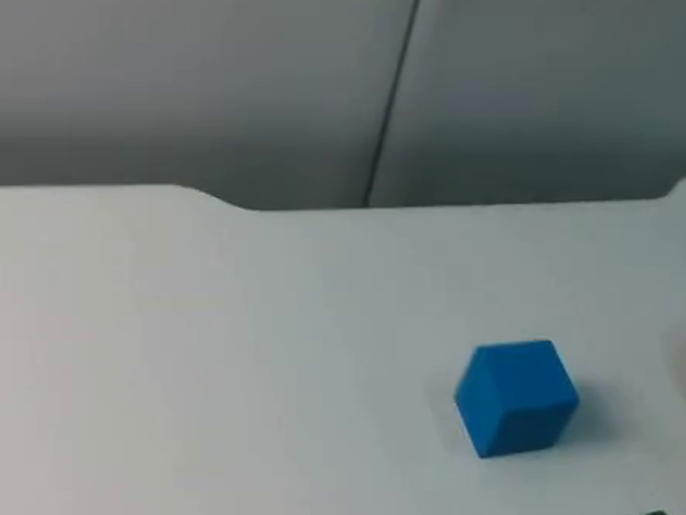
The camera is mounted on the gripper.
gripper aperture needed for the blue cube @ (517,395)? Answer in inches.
2.8 in.
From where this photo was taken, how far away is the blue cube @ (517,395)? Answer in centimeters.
54.1 cm.
